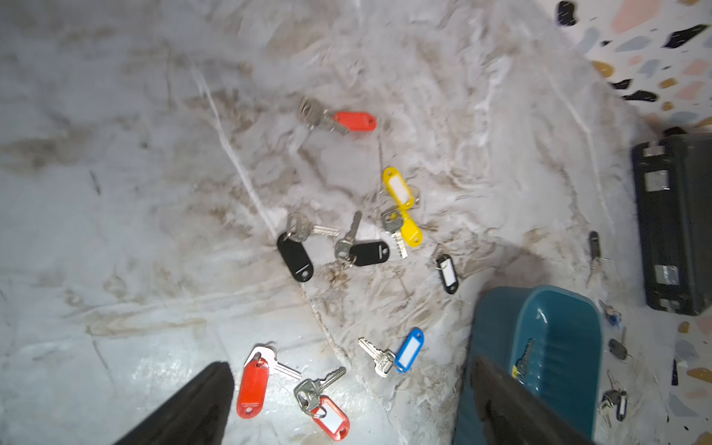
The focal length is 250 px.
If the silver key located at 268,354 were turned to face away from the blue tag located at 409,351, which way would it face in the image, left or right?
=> Left
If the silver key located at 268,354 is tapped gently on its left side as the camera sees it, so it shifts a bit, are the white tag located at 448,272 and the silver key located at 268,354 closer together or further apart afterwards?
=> Closer together
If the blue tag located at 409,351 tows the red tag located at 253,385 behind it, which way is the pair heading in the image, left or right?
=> Right
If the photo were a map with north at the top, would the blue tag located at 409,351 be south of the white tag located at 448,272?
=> Yes
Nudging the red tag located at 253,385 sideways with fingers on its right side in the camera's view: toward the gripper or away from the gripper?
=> Away from the gripper
